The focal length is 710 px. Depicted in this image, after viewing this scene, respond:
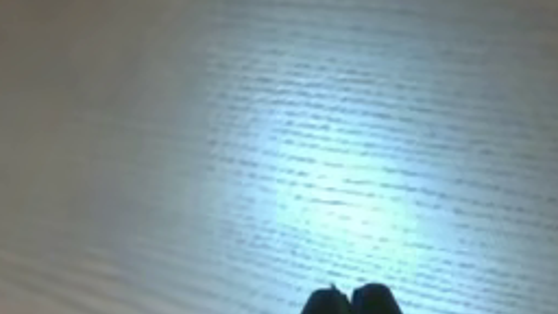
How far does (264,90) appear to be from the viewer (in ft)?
0.830

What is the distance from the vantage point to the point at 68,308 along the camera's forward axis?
33.8 centimetres

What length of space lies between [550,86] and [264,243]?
0.124 metres

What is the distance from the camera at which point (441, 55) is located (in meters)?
0.222

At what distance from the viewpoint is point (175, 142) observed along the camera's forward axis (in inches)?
10.92

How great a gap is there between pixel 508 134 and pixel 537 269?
4.9 centimetres

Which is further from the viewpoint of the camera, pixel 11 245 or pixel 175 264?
pixel 11 245

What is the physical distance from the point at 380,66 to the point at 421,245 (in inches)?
2.61

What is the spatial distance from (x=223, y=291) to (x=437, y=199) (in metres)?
0.102

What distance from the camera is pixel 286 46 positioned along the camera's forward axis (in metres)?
0.243

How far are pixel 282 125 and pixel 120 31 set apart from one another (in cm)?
7.1

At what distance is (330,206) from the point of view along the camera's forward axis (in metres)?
0.260

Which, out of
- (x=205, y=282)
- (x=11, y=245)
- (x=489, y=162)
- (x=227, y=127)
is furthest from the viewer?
(x=11, y=245)

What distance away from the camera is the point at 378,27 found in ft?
0.743

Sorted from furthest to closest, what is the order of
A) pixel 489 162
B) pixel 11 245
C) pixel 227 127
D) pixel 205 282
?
1. pixel 11 245
2. pixel 205 282
3. pixel 227 127
4. pixel 489 162

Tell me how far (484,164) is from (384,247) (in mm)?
50

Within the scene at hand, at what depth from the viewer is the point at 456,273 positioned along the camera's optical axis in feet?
0.820

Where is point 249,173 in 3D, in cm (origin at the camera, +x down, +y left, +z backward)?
(0.6, 1.0, -26.9)

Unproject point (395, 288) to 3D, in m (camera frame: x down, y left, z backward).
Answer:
(0.048, -0.043, -0.263)

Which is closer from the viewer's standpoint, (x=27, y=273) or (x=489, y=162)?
(x=489, y=162)

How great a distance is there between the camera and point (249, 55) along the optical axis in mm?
250

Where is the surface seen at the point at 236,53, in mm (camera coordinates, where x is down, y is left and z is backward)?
(-37, 14, -252)

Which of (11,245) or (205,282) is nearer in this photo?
(205,282)
